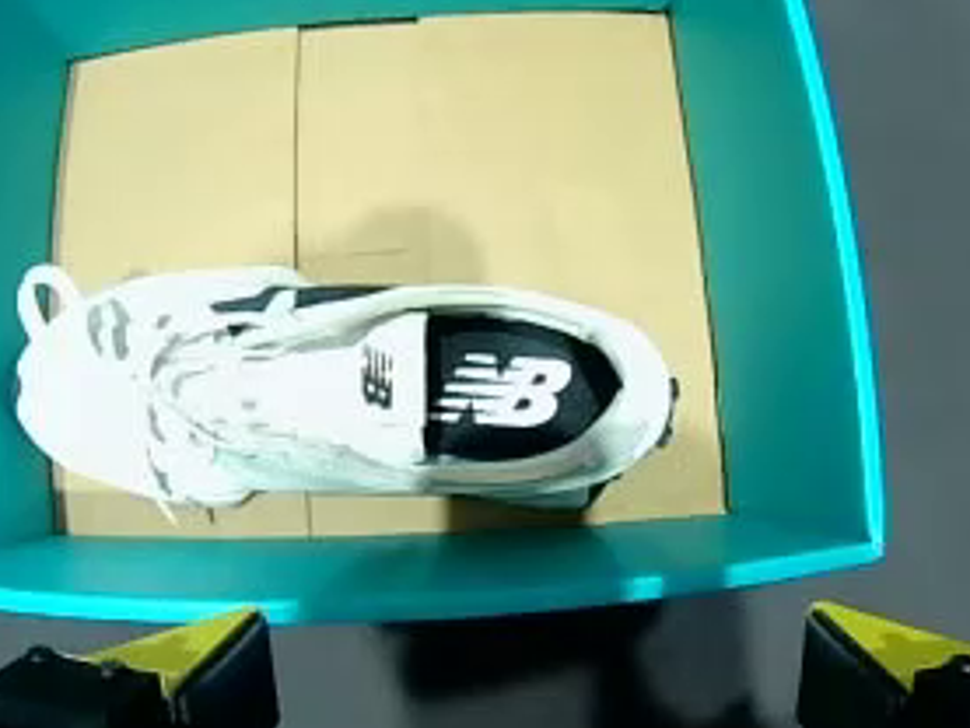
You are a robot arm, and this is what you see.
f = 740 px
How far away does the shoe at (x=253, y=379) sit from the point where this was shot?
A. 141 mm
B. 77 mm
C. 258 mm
C. 258 mm
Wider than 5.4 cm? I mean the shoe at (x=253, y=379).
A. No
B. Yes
B. Yes
